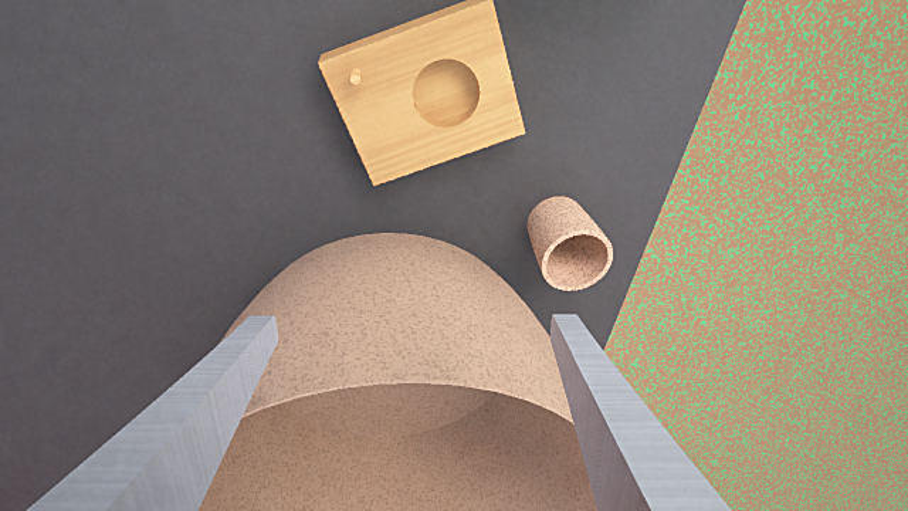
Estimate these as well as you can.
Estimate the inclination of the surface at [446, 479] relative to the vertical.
roughly 11°
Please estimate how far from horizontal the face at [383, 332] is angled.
roughly 88°
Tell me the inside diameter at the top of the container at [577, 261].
roughly 34 millimeters
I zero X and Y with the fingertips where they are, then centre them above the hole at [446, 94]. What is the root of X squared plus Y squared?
roughly 32 millimeters
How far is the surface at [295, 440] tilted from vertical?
roughly 16°
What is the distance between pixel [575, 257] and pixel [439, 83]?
roughly 129 millimeters
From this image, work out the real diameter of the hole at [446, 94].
roughly 32 millimeters
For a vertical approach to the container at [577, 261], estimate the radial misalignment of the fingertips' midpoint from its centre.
roughly 112 millimeters
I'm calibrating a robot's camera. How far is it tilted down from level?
roughly 56°
